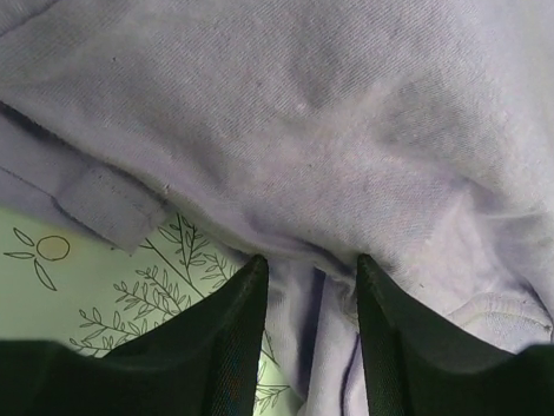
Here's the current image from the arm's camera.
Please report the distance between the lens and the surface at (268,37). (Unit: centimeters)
~10 cm.

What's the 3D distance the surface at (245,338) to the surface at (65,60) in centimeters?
~7 cm.

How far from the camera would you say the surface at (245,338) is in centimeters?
~10 cm.

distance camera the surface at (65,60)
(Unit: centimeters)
~10 cm.

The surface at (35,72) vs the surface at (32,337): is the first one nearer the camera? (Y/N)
Y.

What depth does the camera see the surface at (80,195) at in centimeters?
~13 cm.

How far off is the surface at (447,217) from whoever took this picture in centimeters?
~14 cm.

